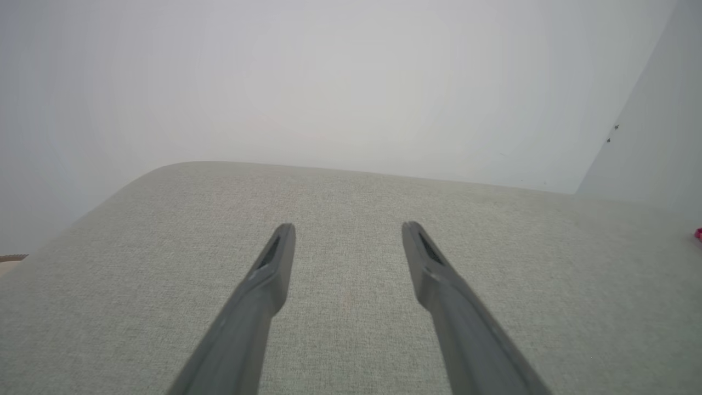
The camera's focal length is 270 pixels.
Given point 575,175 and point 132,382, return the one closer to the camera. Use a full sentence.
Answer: In this photo, of point 575,175 and point 132,382, the one closer to the camera is point 132,382.
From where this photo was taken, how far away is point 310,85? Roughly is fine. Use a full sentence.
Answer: In camera coordinates, point 310,85 has a depth of 0.60 meters.
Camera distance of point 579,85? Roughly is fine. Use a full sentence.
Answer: The distance between the lens and point 579,85 is 0.62 meters.
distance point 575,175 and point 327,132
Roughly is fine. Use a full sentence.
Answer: Taking depth into account, point 575,175 and point 327,132 are 0.70 meters apart.
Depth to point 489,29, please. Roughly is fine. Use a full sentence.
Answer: Point 489,29 lies at roughly 0.55 meters from the camera.
